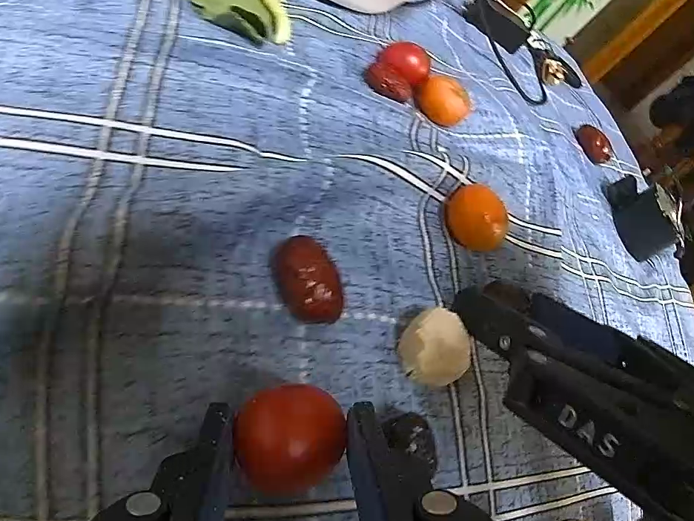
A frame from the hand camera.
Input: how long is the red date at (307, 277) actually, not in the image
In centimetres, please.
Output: 3.1 cm
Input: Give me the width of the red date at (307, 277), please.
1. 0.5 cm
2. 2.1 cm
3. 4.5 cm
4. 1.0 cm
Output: 2
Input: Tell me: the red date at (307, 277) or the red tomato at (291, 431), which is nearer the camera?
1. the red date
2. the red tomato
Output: 2
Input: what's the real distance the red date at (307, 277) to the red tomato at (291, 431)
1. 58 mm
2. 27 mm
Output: 1
